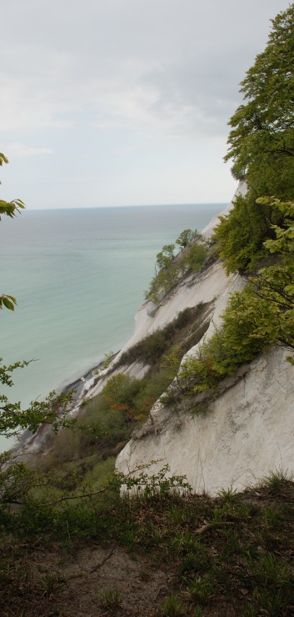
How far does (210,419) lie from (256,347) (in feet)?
11.6

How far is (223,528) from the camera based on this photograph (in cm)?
609

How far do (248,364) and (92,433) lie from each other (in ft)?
25.4

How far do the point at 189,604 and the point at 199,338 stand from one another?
52.3ft

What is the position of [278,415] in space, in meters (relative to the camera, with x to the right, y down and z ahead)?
(4.36, 3.55, 11.38)

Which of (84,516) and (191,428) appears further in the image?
(191,428)

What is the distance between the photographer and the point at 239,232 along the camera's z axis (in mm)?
15469

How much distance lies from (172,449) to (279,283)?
37.2ft

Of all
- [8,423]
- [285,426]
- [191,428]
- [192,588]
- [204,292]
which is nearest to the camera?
[192,588]

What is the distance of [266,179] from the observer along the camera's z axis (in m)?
13.6

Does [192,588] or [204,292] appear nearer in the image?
[192,588]

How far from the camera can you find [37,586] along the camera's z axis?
5.06 meters

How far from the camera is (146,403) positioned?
1986 cm

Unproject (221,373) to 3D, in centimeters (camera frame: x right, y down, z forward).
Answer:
(283, 246, 1309)

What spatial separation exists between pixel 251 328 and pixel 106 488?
22.1ft

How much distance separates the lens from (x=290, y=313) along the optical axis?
177 inches

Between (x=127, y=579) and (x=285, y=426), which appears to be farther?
(x=285, y=426)

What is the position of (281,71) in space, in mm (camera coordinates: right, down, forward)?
(4887, -8583, 12438)

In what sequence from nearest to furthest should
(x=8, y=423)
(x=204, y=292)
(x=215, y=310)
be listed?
(x=8, y=423)
(x=215, y=310)
(x=204, y=292)

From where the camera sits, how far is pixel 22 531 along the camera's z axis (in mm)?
6320

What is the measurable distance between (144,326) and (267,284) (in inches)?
1209

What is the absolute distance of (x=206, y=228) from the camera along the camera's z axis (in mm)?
42812

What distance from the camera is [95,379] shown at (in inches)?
1346
